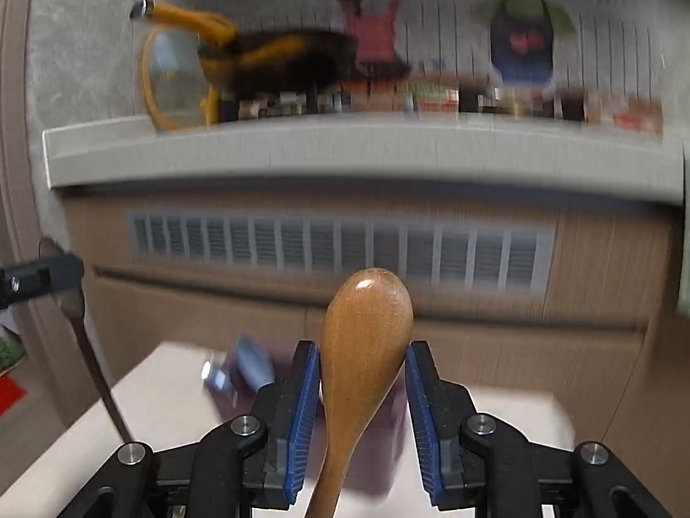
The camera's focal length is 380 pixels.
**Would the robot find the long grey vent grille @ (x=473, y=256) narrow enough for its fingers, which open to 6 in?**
yes

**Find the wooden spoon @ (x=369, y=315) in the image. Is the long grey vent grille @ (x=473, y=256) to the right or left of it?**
right

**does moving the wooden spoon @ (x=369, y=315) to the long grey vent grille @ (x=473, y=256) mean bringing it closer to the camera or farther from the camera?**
farther

